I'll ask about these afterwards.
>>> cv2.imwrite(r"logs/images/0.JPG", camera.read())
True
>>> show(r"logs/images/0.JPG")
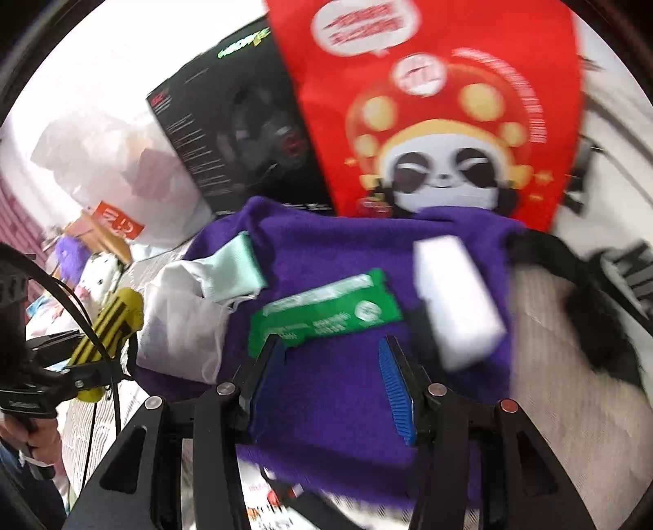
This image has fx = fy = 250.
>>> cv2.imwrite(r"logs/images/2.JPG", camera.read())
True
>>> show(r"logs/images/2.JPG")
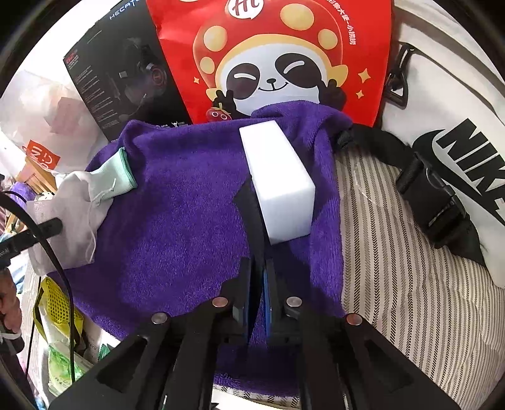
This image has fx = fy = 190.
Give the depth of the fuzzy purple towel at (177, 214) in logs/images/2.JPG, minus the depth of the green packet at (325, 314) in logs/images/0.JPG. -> -3.7 centimetres
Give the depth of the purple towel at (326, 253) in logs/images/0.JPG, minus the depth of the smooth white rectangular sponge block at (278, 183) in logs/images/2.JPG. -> 14.6 centimetres
